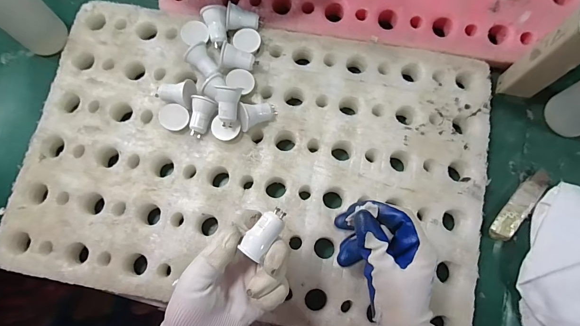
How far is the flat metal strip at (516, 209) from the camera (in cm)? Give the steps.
Edge pixels: (545, 171), (495, 239)
Physical size ≈ 10.7 cm
Size in the image = sqrt((545 - 495)^2 + (239 - 171)^2) = 84 px
Focal length ≈ 320 px
Distance = focal length * physical size / size in the image = 320 * 10.7 / 84 = 40.8 cm
